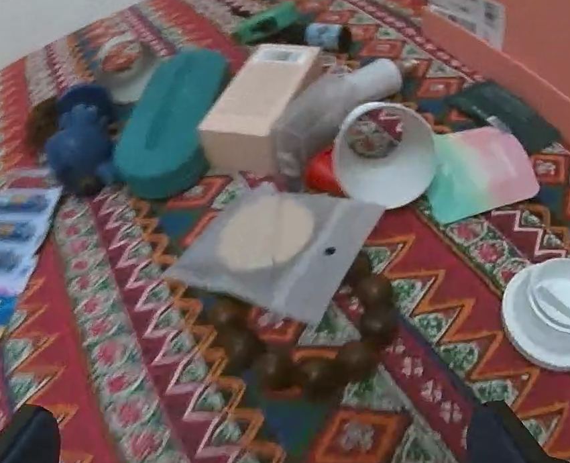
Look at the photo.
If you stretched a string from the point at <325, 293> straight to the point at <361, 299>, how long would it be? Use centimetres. 1.7 cm
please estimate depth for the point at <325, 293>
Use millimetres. 196 mm
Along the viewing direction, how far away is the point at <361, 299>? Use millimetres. 190 mm
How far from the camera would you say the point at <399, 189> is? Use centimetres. 23.2 cm
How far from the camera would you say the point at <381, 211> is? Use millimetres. 223 mm
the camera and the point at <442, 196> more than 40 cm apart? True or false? false
